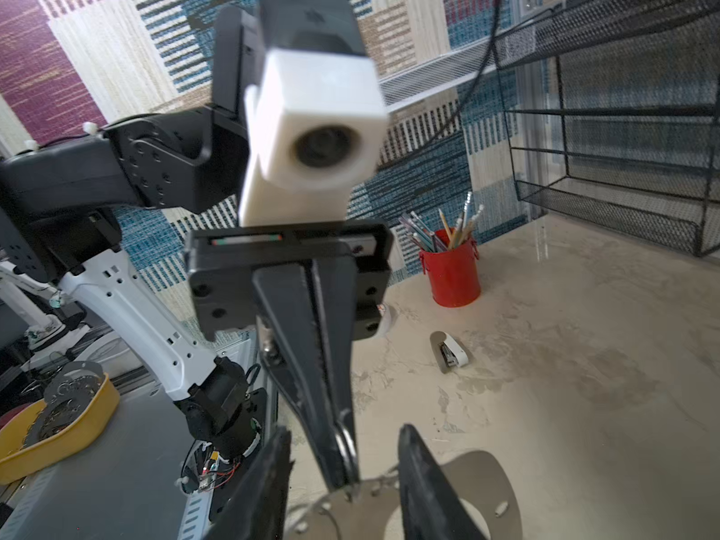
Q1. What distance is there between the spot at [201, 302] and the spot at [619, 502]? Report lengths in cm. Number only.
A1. 39.9

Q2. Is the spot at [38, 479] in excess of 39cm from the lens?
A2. Yep.

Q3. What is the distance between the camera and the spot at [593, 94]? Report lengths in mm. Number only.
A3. 569

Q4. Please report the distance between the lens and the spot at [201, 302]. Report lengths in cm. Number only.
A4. 13.5

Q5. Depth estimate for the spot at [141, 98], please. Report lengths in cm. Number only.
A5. 53.6

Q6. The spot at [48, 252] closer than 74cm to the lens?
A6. Yep.

